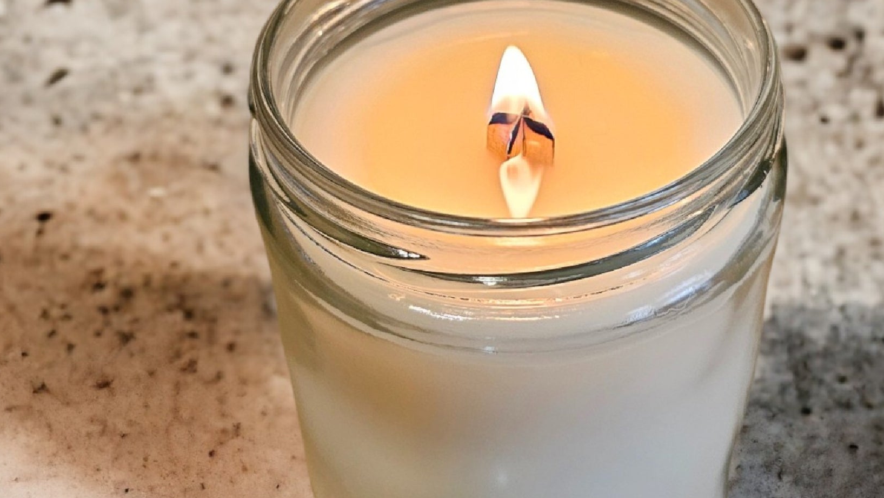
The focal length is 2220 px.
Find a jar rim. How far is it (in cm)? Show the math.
Position in the image: (531, 227)
Opposite edges: (249, 92), (779, 100)
Span in the image = sqrt((779 - 249)**2 + (100 - 92)**2) = 530 px
Actual span ~ 8.1 cm
Depth = focal length * actual span / span in the image = 2220 * 8.1 / 530 = 33.9 cm
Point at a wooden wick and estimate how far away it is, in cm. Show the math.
Position in the image: (520, 136)
Opposite edges: (486, 124), (555, 148)
Span in the image = sqrt((555 - 486)**2 + (148 - 124)**2) = 73 px
Actual span ~ 1.1 cm
Depth = focal length * actual span / span in the image = 2220 * 1.1 / 73 = 33.5 cm
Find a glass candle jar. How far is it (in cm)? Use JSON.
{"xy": [518, 329], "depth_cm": 33.0}
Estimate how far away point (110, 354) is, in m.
0.443
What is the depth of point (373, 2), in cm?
38.4
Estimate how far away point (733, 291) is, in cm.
35.1
